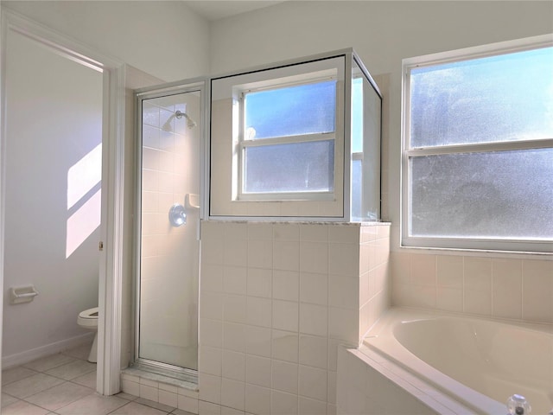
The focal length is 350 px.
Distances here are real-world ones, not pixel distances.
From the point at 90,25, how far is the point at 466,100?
2.28 metres

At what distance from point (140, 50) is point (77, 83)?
1140mm

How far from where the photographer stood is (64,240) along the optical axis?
302 cm

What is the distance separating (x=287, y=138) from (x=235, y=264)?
2.49 ft

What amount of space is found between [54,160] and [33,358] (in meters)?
1.57

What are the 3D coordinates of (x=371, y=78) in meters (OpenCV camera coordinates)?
(0.60, -0.81, 2.21)

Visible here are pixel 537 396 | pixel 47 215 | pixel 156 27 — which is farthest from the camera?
pixel 47 215

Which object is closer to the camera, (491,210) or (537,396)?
(537,396)

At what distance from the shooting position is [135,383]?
2.15 metres

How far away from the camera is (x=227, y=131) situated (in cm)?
206

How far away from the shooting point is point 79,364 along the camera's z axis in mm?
2639

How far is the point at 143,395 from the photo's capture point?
2.12m

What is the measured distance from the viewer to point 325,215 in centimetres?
172

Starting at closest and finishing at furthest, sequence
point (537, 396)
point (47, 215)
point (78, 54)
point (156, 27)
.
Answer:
point (537, 396)
point (78, 54)
point (156, 27)
point (47, 215)

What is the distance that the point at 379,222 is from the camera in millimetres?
2061

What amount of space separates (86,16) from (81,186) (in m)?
1.62

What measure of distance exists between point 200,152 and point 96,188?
1.67 metres

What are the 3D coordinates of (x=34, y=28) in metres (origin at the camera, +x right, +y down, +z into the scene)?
(-1.20, -0.89, 1.74)

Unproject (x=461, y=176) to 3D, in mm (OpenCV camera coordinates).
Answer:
(1152, -191, 2195)

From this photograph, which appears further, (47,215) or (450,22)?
(47,215)

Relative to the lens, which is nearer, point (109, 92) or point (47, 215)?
point (109, 92)

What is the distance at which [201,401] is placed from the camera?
6.35 ft

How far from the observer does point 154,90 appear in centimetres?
226
